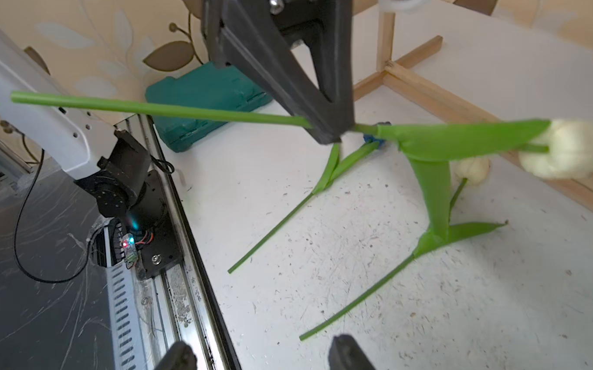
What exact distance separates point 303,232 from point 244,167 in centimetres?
16.5

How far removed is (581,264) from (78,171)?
0.574 metres

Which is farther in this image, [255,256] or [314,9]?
[255,256]

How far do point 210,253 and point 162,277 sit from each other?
77 mm

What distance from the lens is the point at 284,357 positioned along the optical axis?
32.9cm

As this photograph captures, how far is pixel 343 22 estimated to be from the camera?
14.9 centimetres

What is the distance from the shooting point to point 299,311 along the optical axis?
0.356 meters

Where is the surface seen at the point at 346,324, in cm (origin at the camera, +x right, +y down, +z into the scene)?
(5.5, 14.9, 34.3)

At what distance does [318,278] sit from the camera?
1.238 feet

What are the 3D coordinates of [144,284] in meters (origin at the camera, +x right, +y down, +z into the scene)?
(-0.223, 0.135, 0.397)

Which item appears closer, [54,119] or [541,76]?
[54,119]

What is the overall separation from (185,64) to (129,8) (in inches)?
5.98

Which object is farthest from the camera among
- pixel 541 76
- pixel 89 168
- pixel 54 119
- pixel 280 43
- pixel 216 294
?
pixel 541 76

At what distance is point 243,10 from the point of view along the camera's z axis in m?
0.134

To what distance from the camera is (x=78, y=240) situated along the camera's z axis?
461 mm

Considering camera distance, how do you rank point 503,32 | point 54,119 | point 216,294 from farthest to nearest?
1. point 503,32
2. point 216,294
3. point 54,119

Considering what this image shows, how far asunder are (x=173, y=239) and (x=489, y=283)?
406mm

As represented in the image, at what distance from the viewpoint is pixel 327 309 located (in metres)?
0.353

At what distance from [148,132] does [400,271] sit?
0.551 meters

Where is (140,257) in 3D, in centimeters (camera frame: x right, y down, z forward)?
(-23.5, 10.3, 41.1)

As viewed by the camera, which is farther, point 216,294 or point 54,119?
point 216,294

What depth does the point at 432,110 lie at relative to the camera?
51.1 centimetres

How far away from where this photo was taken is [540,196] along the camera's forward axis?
1.324ft
